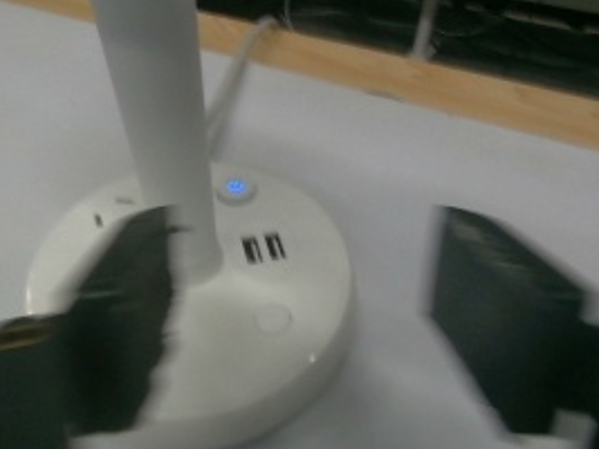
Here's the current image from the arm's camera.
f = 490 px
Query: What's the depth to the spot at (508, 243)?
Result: 0.081 m
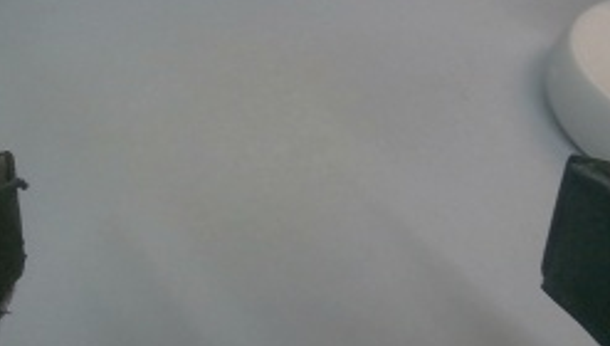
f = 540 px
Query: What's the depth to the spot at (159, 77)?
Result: 0.245 m
